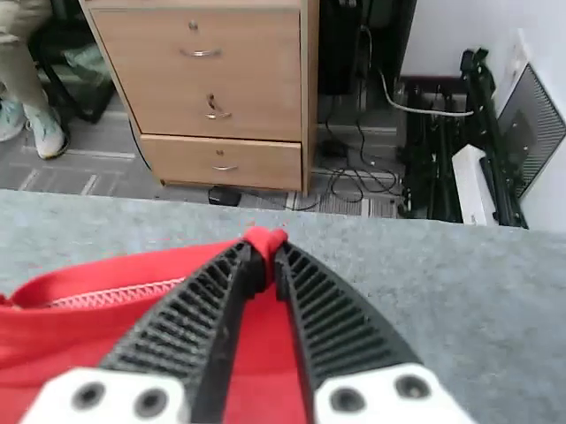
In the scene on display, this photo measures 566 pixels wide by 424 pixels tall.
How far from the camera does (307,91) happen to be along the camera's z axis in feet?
3.183

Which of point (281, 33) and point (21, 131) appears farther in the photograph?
point (21, 131)

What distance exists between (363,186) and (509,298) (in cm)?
101.2

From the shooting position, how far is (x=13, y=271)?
0.361 metres

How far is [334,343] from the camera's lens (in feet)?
0.291

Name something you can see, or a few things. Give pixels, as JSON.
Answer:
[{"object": "red shirt", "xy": [80, 309]}]

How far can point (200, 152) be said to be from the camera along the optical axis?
3.939ft

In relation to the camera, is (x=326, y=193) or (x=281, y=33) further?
(x=326, y=193)

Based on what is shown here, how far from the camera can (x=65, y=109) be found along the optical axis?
1696mm

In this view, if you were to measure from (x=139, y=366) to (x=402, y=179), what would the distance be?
1.235m

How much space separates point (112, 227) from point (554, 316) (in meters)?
0.375

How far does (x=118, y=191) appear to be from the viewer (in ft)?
4.529

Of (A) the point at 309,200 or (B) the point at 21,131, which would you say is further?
(B) the point at 21,131

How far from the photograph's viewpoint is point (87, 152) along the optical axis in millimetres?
1524

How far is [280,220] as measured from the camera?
369 millimetres

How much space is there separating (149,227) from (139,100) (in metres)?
0.823

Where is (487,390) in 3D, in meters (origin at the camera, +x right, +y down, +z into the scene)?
(0.138, 0.122, 0.265)

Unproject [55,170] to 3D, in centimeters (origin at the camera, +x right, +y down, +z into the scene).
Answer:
(-81.5, -13.1, 147.7)
